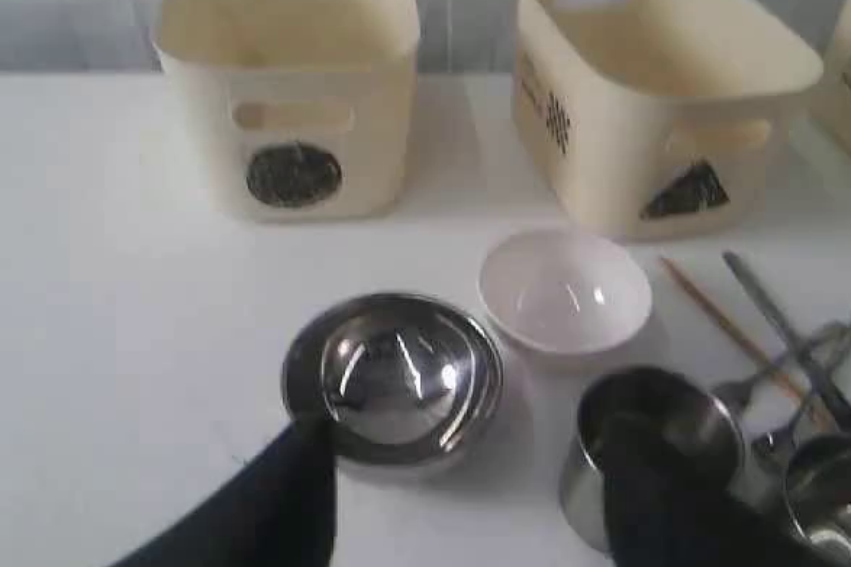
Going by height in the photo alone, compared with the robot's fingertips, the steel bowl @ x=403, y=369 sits higher.
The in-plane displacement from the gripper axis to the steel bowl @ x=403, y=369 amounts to 36 mm left and 130 mm down.
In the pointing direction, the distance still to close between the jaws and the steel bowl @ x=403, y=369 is 275 mm.
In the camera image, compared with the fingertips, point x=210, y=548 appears lower.
